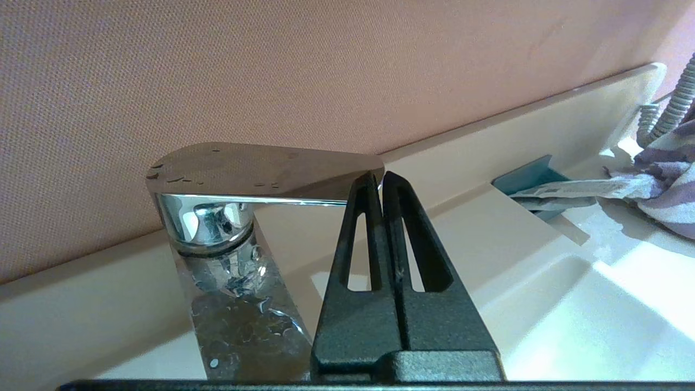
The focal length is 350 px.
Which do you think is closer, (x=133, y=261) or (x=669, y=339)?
(x=133, y=261)

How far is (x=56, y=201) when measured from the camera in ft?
0.607

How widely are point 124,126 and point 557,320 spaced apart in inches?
14.63

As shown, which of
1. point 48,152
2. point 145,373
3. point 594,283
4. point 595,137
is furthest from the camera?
point 595,137

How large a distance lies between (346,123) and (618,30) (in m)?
0.334

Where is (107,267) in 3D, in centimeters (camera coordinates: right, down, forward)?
(-14.8, 4.1, 21.3)

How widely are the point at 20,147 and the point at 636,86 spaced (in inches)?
23.88

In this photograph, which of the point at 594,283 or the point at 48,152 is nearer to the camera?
the point at 48,152

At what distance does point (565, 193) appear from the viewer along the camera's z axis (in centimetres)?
36.8

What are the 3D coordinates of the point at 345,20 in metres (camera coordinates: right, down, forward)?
(-0.002, -0.109, 0.210)

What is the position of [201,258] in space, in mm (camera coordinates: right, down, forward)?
(-66, 26, 156)

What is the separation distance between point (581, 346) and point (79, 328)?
15.46 inches

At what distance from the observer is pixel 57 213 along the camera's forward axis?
188mm

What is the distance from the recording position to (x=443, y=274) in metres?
0.086

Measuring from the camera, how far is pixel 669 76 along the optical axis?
0.484 m

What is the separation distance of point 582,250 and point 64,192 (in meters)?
0.388

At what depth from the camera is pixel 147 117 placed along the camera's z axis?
7.29 inches

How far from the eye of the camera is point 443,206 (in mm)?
370

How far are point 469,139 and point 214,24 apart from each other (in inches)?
9.47

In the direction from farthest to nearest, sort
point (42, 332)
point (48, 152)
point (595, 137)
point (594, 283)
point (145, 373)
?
point (595, 137), point (594, 283), point (145, 373), point (42, 332), point (48, 152)

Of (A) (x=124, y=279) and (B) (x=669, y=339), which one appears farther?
(B) (x=669, y=339)

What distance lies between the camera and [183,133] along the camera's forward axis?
20.0 centimetres

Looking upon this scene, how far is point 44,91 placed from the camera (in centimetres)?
15.6
